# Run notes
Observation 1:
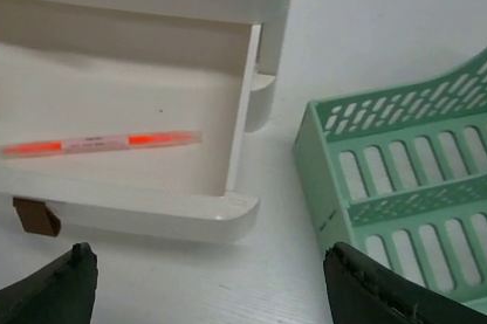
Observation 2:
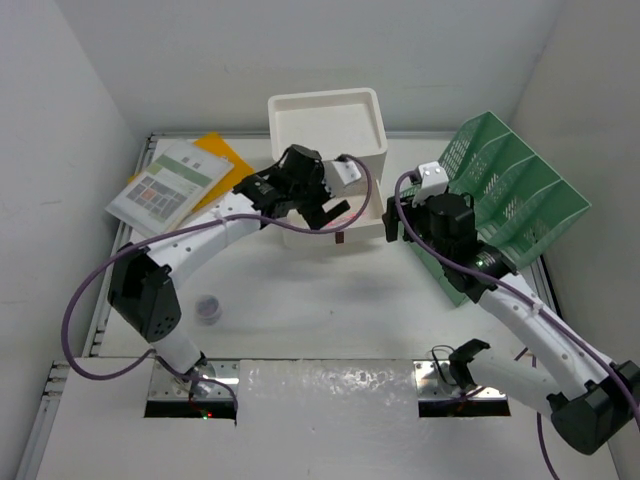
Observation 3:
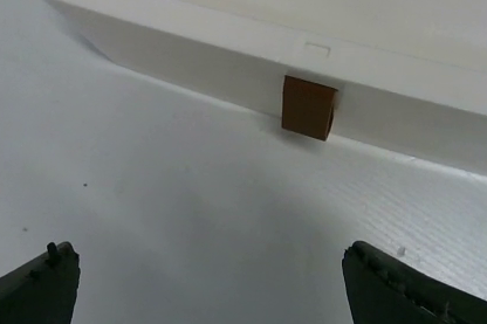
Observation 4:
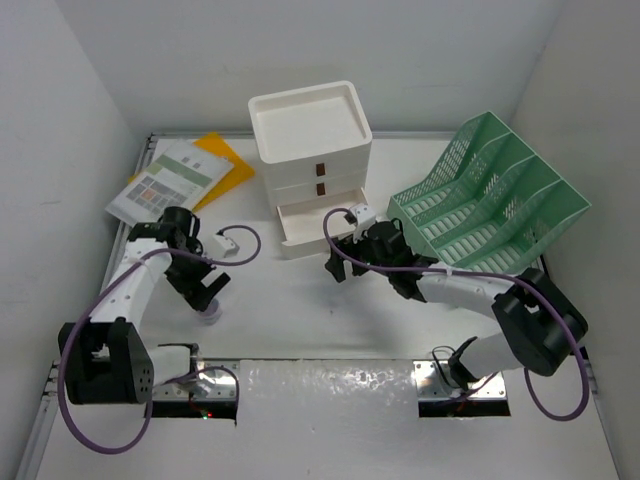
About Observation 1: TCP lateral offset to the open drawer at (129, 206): 4.4 centimeters to the left
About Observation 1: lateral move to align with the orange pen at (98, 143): 8.1 centimeters to the left
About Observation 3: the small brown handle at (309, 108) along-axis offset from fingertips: 5.9 centimeters
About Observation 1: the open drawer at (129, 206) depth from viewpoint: 25.3 centimeters
